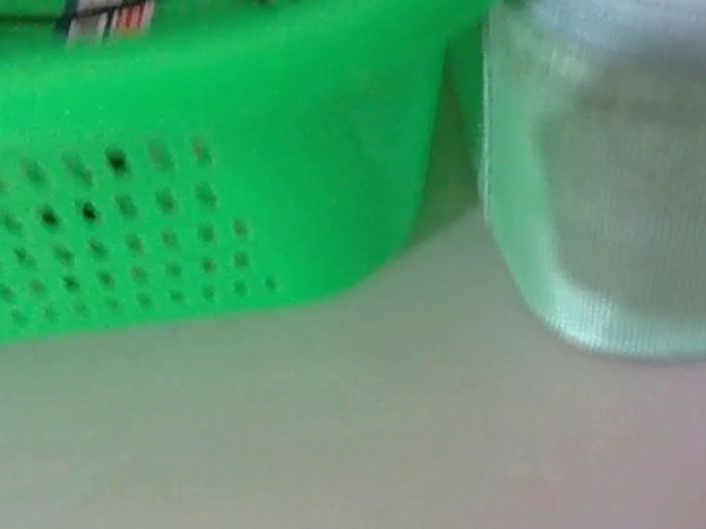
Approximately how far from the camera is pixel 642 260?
14.5cm

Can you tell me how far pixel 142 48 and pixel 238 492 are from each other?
9.9cm

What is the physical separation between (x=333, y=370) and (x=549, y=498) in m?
0.06

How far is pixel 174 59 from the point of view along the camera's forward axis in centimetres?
10.4

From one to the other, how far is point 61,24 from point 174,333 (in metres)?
0.15

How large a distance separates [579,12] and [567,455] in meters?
0.09

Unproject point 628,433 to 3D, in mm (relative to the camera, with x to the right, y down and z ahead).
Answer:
(60, 37, 161)

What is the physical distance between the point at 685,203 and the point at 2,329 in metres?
0.15

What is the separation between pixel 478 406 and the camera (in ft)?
0.56

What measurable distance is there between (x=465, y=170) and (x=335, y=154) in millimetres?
84

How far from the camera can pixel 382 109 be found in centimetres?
14.4

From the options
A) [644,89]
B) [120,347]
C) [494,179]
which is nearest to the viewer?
[644,89]

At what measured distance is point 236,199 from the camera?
0.486 ft

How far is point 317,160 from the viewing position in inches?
5.70

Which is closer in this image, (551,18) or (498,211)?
(551,18)

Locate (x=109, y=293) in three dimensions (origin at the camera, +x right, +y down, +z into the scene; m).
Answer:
(-0.053, 0.007, 0.176)

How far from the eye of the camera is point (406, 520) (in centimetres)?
15.7

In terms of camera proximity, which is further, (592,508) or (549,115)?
(592,508)

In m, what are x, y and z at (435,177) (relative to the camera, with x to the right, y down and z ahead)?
(0.024, -0.025, 0.222)

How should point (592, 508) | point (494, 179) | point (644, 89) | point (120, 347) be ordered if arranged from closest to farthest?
point (644, 89)
point (592, 508)
point (494, 179)
point (120, 347)

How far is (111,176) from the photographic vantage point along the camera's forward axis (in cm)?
14.1

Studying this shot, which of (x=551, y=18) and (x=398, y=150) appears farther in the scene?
(x=398, y=150)

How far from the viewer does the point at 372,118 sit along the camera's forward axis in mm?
145
